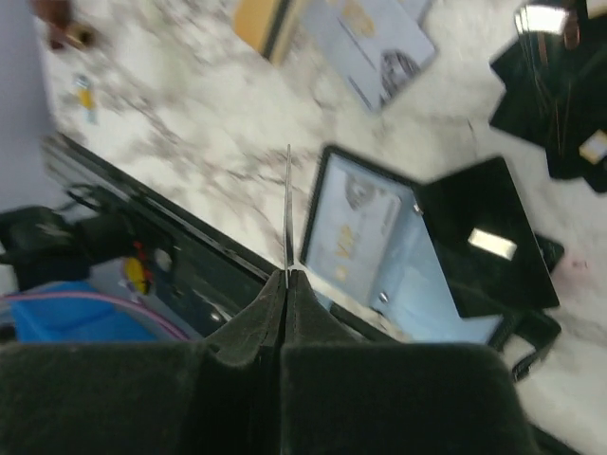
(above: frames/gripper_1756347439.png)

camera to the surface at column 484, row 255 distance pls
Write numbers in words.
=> twenty-one centimetres
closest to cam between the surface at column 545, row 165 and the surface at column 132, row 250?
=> the surface at column 545, row 165
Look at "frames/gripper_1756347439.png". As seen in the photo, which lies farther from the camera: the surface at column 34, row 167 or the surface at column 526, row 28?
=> the surface at column 34, row 167
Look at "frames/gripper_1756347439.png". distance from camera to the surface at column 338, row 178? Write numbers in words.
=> twenty-six centimetres
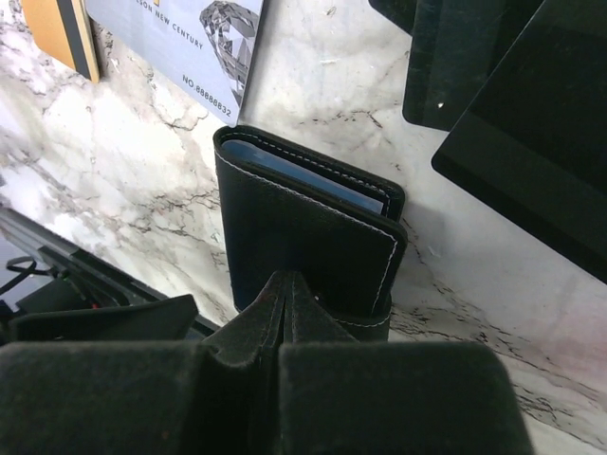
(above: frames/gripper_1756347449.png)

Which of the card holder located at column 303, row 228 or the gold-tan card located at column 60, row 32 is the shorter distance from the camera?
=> the card holder
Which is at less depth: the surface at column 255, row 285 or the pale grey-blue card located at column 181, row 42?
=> the pale grey-blue card located at column 181, row 42
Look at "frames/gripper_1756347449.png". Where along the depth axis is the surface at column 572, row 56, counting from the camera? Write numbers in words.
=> seven centimetres
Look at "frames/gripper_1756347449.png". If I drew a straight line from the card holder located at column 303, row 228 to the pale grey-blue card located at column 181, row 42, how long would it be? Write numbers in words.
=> eight centimetres
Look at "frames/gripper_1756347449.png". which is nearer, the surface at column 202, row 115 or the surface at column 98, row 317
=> the surface at column 202, row 115
